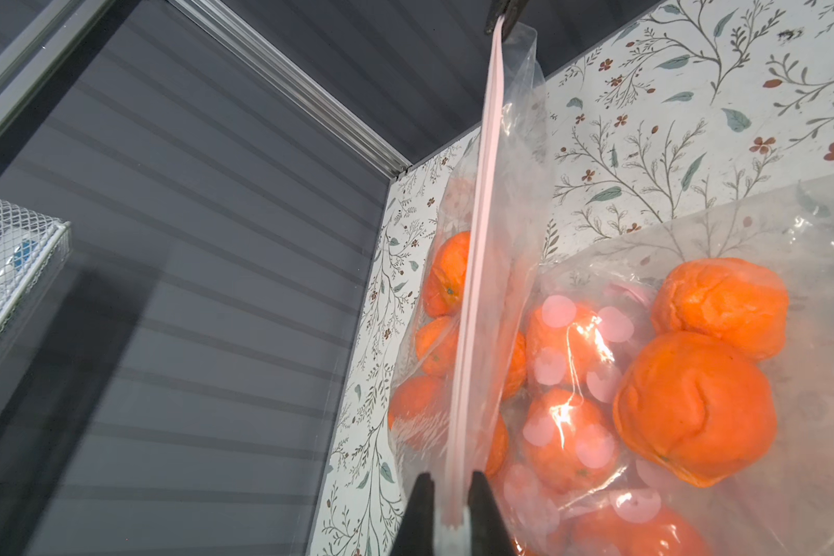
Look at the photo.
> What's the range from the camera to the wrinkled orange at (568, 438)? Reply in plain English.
The depth of the wrinkled orange at (568, 438) is 0.215 meters.
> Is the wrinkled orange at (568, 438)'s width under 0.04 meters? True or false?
False
